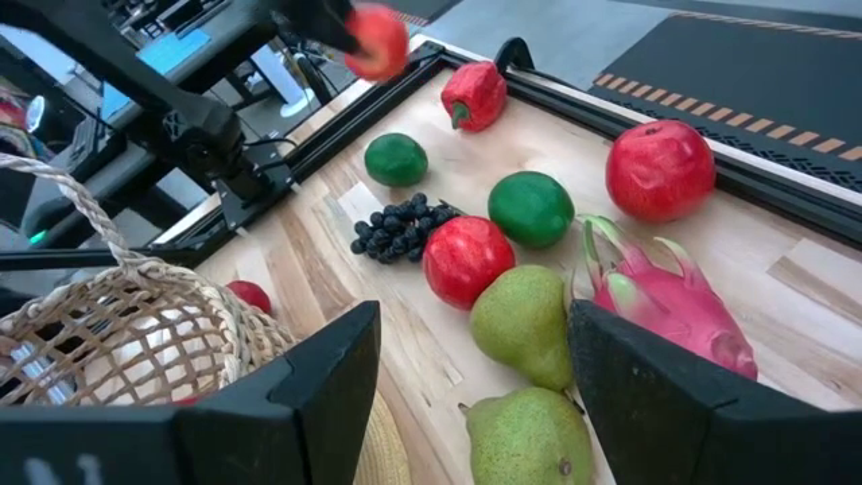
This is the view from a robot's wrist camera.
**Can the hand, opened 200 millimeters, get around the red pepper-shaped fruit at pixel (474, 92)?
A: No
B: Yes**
B

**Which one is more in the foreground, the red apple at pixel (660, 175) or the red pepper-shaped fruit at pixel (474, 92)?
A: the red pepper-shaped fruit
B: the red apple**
B

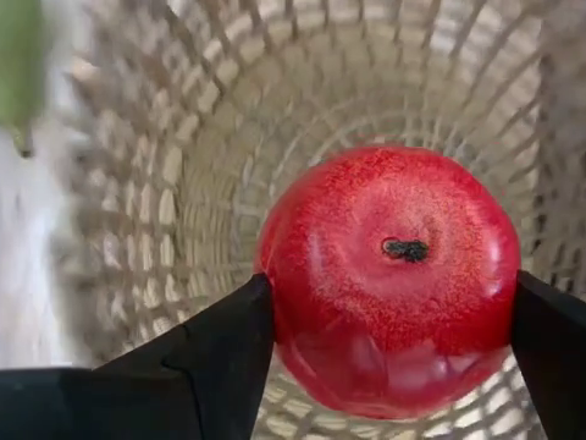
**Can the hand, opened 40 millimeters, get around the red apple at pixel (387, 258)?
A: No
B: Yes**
A

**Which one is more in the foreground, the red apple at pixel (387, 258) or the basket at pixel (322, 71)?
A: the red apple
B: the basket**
A

